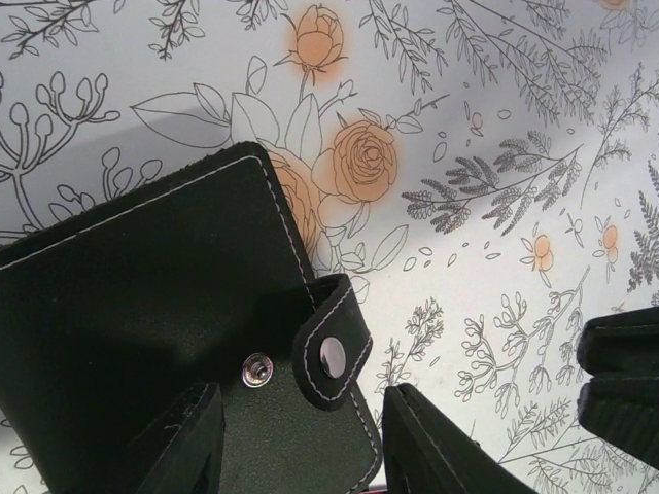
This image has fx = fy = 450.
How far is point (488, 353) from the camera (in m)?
0.184
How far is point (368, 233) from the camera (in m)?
0.148
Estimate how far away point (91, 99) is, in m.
0.105
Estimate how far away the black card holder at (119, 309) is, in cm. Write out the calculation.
Real span ≈ 8.2 cm
Opposite edges: (20, 437), (353, 294)
Span in pixels = √((353 - 20)² + (437 - 294)²) = 362 px
Distance = focal length × real span / span in pixels = 450 × 8.2 / 362 = 10.2 cm
